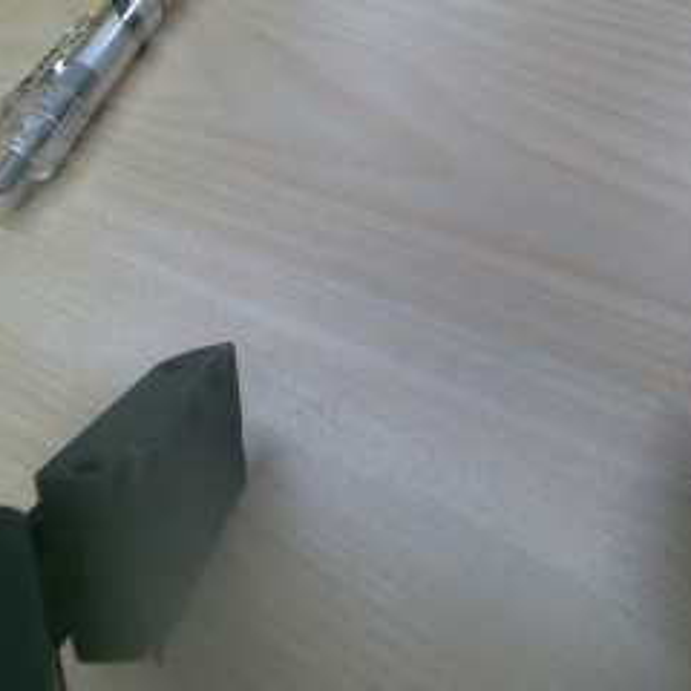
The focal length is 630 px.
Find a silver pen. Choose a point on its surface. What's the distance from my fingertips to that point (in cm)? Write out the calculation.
Where the fingertips would meet: pixel (471, 381), depth: about 11.2 cm
Silver pen: pixel (38, 116), depth: about 13.0 cm
Ahead = object depth - fingertip depth = 13.0 - 11.2 = 1.8 cm
Right of the fingertips: about -8.9 cm
Down from the fingertips: about -5.4 cm
Total distance = sqrt(ahead^2 + right^2 + down^2) = sqrt(1.8^2 + (-8.9)^2 + (-5.4)^2) = 10.6 cm
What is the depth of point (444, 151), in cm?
13.9
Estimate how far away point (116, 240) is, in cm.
12.7
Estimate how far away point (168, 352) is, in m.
0.114
